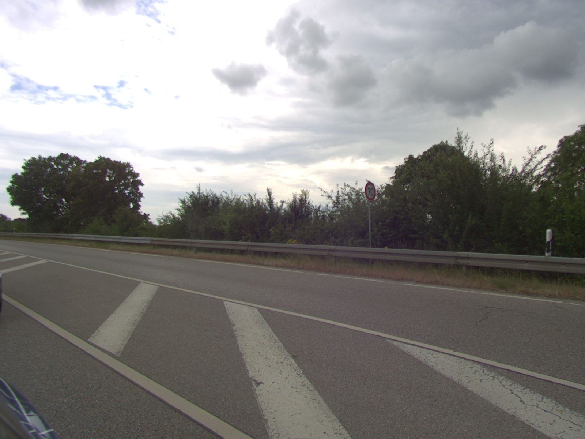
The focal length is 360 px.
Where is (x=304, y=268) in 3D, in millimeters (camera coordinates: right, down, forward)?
(364, 1498, 11434)

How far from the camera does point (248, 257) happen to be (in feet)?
45.9

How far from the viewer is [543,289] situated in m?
7.20

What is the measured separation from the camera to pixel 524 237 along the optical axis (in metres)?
9.73

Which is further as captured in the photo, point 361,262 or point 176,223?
point 176,223

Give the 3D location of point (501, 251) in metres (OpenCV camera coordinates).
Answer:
(5.51, 0.82, 9.42)

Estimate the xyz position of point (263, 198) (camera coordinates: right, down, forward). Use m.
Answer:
(-1.36, -0.98, 17.45)

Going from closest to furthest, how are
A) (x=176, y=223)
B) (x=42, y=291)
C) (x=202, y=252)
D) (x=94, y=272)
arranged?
(x=42, y=291) → (x=94, y=272) → (x=202, y=252) → (x=176, y=223)

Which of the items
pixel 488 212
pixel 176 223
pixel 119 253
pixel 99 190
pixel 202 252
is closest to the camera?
pixel 488 212

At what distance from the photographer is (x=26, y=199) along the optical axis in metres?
42.0

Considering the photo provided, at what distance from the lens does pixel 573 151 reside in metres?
25.2

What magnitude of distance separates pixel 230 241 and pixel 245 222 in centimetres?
157

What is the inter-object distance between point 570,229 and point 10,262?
1919 centimetres

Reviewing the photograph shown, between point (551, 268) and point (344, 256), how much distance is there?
17.5 feet

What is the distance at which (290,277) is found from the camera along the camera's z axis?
9894mm

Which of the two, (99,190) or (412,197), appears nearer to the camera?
(412,197)

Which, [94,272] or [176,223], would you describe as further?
[176,223]

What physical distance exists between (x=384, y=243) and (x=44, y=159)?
156 feet

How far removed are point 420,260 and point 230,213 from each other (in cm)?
1015

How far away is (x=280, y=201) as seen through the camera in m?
17.6

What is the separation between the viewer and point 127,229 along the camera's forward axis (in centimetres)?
2586

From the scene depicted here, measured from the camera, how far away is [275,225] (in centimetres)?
1635

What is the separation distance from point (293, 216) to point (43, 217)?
125 feet
